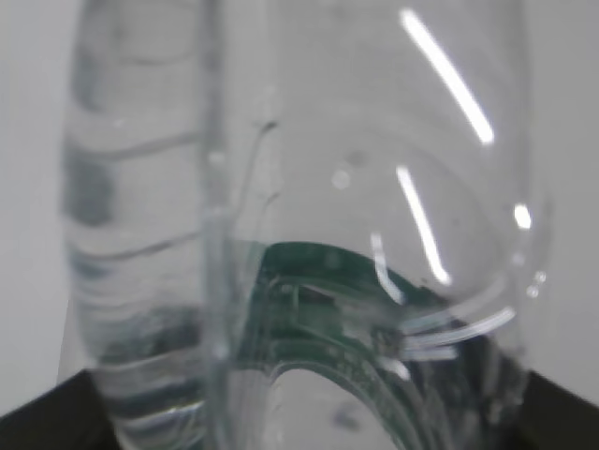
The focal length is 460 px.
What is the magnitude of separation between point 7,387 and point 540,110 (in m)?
0.452

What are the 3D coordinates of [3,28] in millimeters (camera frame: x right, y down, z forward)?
(-223, -134, 344)

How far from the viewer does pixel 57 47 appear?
1.401ft

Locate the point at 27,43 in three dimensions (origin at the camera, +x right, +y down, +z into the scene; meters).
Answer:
(-0.224, -0.135, 0.379)

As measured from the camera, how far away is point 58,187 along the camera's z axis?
1.391 feet

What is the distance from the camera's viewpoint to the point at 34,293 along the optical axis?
0.394 m

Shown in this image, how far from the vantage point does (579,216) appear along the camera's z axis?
30.8 cm

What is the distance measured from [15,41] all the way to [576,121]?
0.417 m

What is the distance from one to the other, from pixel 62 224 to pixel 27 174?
5.3 centimetres

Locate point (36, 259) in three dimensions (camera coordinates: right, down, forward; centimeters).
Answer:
(-22.8, 4.3, 39.7)

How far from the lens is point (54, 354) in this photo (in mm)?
421

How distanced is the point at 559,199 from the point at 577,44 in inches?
4.10

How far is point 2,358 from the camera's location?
1.159ft

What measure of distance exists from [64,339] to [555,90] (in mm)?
448

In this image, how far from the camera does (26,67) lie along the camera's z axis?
1.239 feet

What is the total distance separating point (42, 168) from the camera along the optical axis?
405 mm

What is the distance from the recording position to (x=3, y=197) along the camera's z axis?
349mm

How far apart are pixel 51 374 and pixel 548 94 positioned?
47.0 centimetres
